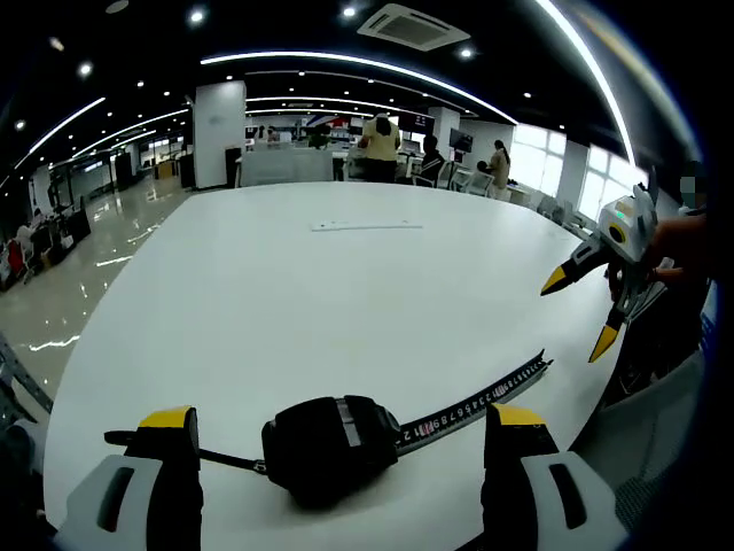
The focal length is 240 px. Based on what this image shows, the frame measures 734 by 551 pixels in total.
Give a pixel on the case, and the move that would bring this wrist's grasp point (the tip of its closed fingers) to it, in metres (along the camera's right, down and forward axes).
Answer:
(334, 441), offset (-0.014, 0.019, -0.007)

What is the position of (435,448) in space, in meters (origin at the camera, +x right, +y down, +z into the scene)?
(0.071, 0.136, 0.172)

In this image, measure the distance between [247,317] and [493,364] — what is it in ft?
1.028

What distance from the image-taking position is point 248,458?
5.92 inches

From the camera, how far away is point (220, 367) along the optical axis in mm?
220

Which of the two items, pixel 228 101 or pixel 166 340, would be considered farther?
pixel 228 101

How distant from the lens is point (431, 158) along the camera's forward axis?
3.214m

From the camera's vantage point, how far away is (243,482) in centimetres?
13.2

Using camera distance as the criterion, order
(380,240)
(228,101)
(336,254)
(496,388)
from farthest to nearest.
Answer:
(228,101) → (380,240) → (336,254) → (496,388)

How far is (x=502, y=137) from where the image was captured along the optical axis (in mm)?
4873

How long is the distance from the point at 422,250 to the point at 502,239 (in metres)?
0.375

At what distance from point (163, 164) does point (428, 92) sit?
271.67 inches

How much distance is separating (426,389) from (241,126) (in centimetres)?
619.4

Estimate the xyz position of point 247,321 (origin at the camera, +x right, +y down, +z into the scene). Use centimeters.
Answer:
(-13.2, 3.7, 28.0)

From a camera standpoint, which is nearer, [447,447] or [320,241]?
[447,447]

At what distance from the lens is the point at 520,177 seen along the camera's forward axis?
16.113 ft

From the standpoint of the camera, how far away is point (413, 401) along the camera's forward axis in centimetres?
21.3

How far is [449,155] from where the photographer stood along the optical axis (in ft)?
17.722
